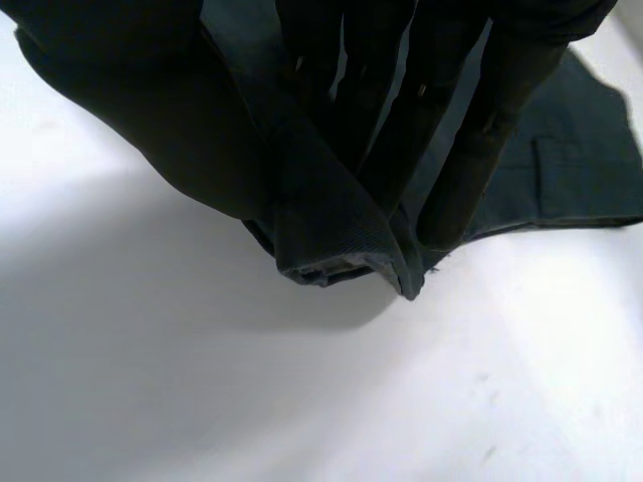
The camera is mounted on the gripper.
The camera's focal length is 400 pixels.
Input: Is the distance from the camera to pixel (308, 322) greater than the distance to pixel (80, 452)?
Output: Yes.
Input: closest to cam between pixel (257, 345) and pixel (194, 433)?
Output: When pixel (257, 345) and pixel (194, 433) are compared by distance to the camera, the closer is pixel (194, 433).
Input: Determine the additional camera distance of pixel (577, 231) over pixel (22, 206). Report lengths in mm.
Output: In this image, pixel (577, 231) is behind pixel (22, 206) by roughly 162 millimeters.
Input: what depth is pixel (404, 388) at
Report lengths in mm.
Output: Pixel (404, 388) appears at a camera distance of 180 millimeters.
